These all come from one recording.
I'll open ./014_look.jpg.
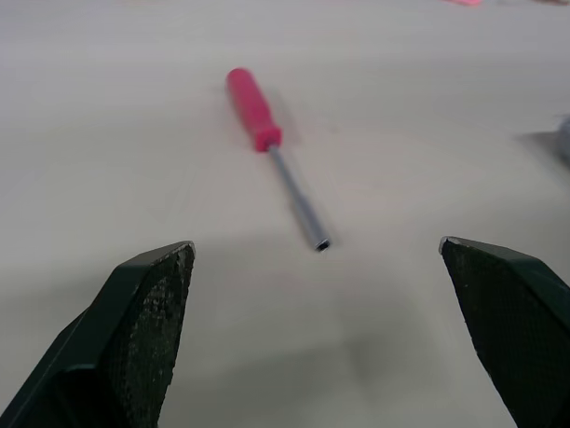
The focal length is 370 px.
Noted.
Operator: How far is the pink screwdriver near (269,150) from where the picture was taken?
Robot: 22 centimetres
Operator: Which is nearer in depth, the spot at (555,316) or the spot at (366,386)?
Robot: The spot at (555,316)
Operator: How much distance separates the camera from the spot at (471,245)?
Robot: 9 centimetres
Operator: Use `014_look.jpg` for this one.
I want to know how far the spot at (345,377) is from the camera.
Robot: 12 centimetres
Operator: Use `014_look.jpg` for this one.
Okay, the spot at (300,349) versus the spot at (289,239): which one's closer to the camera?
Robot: The spot at (300,349)
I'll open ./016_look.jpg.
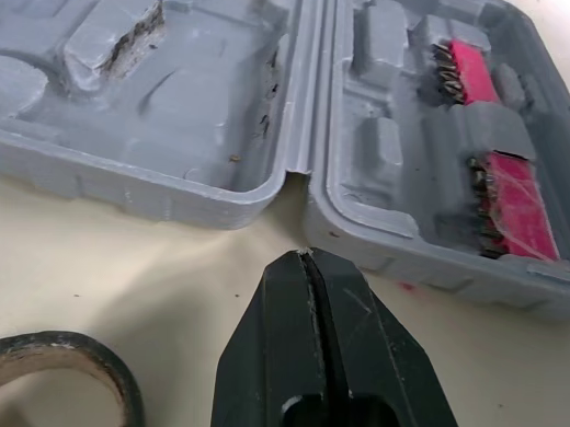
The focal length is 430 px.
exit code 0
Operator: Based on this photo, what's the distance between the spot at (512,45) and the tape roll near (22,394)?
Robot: 26 centimetres
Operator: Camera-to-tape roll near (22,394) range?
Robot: 9 centimetres
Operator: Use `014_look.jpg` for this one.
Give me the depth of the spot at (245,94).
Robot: 25 centimetres
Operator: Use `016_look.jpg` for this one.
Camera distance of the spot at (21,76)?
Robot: 13 centimetres
